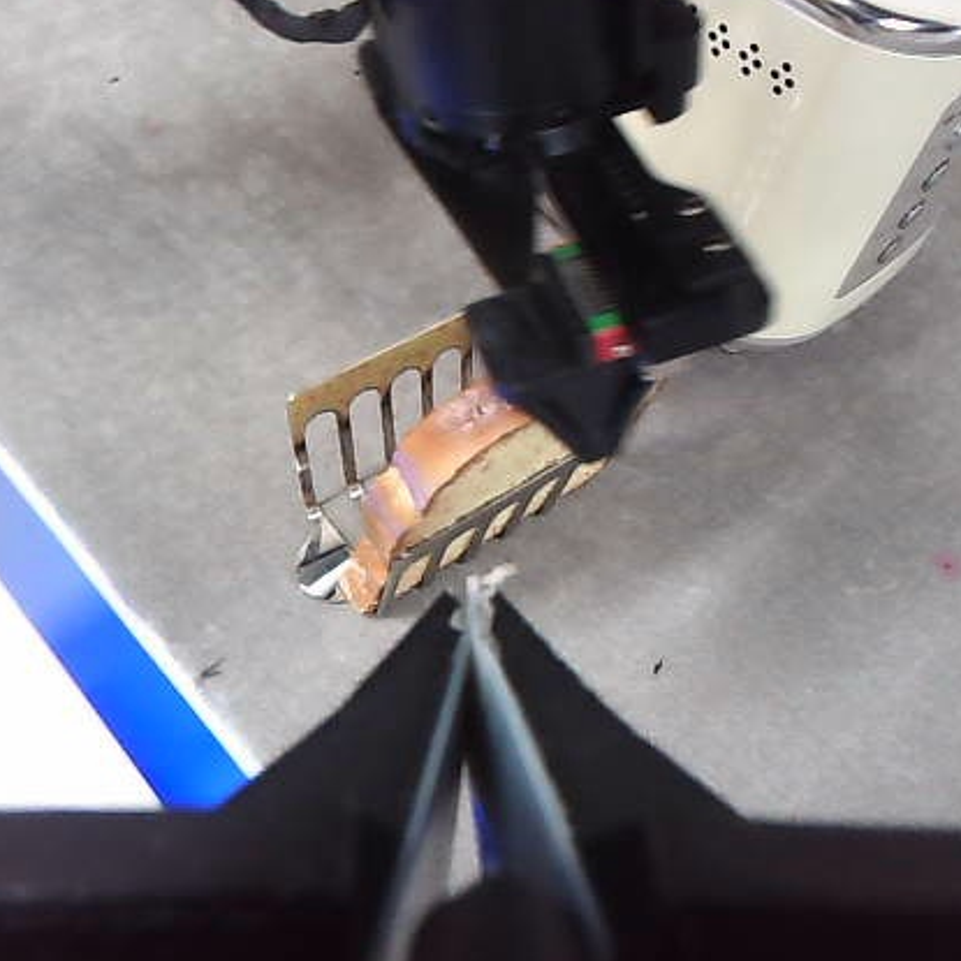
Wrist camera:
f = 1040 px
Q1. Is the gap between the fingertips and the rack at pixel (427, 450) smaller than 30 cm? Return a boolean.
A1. True

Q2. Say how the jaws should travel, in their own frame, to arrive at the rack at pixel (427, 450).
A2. It's 1.6 cm left, 4.1 cm down and 14.7 cm forward in the gripper's frame.

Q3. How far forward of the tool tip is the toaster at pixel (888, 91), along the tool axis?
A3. 24.0 cm in the pointing direction.

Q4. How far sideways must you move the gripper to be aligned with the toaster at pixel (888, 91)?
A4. Should be 13.0 cm right.

